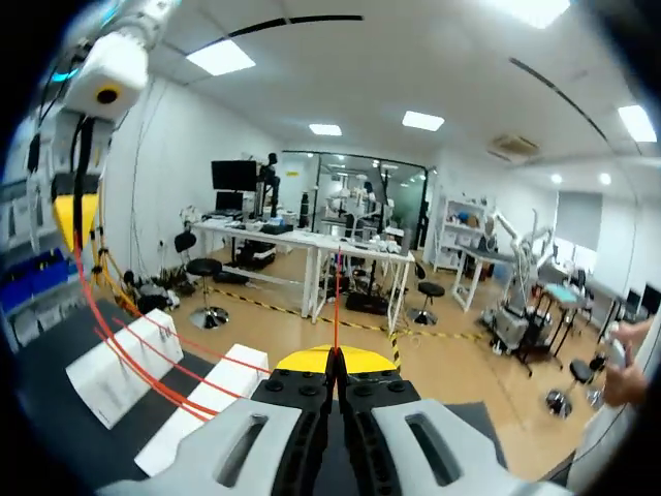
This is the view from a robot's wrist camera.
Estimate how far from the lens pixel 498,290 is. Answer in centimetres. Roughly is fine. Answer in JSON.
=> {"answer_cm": 319}
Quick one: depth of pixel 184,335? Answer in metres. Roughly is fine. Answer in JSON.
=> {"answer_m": 1.38}
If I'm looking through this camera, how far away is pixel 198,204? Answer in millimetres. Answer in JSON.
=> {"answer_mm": 2819}
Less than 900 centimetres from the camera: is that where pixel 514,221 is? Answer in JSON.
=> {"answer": true}
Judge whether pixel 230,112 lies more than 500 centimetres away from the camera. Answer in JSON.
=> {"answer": false}
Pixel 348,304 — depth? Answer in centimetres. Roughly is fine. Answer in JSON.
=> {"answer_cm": 229}
